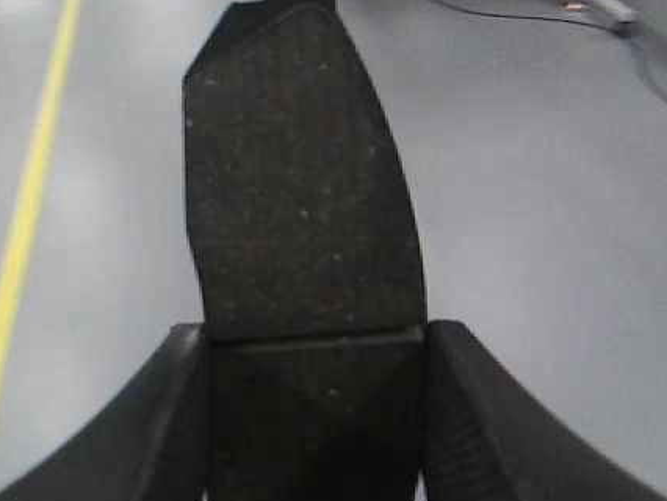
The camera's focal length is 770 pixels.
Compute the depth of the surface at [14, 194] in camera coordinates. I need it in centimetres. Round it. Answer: The surface at [14, 194] sits about 217 centimetres away.
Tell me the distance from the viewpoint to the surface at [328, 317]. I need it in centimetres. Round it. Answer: Roughly 12 centimetres.
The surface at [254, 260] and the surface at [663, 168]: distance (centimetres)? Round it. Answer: Close to 204 centimetres.
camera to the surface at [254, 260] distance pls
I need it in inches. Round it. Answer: The camera is 5 inches from the surface at [254, 260].
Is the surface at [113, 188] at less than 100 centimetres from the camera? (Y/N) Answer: N
